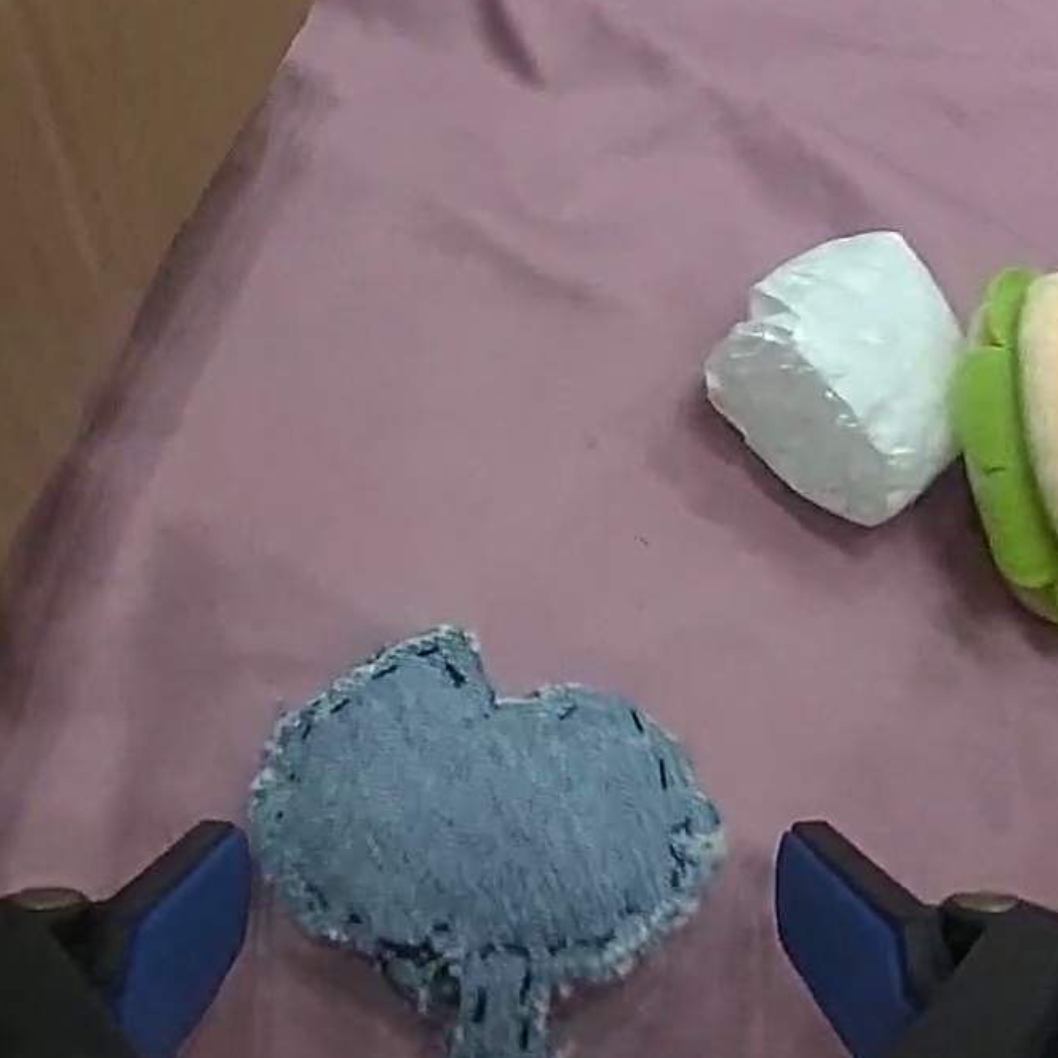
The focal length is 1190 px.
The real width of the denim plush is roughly 62 mm.
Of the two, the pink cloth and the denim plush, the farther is the pink cloth.
